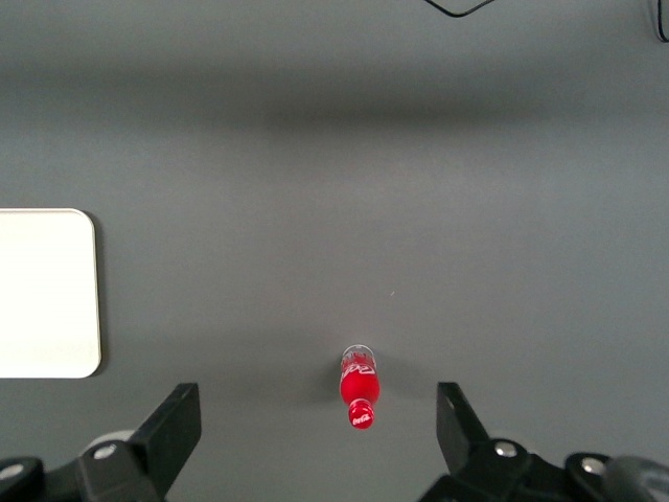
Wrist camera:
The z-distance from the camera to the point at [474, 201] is 62 centimetres.
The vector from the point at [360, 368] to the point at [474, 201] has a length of 30 centimetres.
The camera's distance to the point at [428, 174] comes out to 62 centimetres.
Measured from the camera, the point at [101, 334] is 63 centimetres away.
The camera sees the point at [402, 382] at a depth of 64 centimetres.
